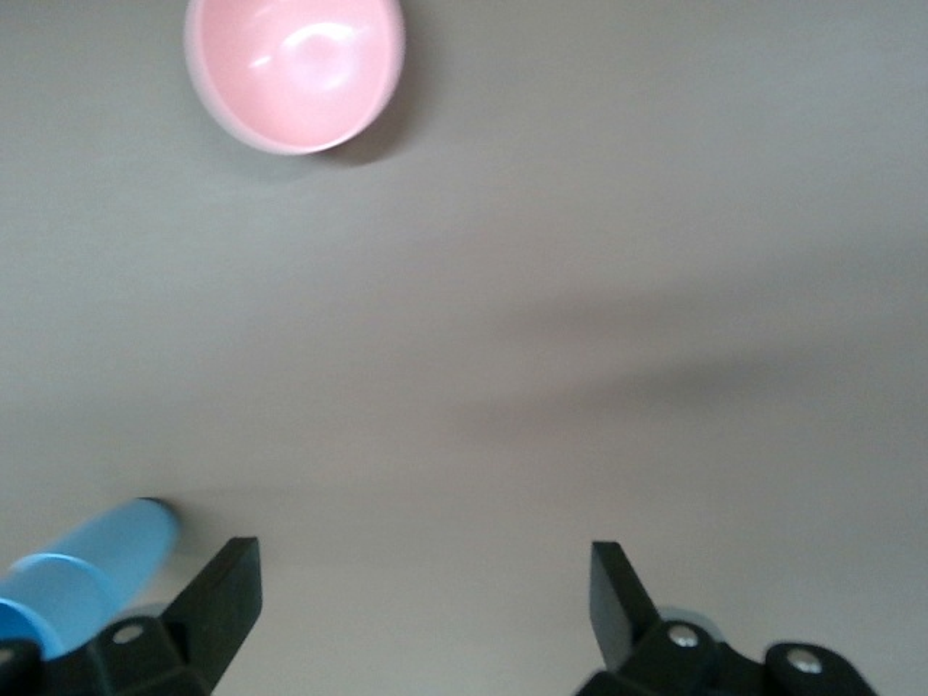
| tool tip to the pink bowl at (295, 76) | 14.5 in |
| remaining stroke from the jaw tips to the blue cup at (65, 590) | 8.1 in |
| required lateral move for the blue cup at (65, 590) | left |
| the blue cup at (65, 590) height off gripper centerline, wrist view | down 5.1 in |
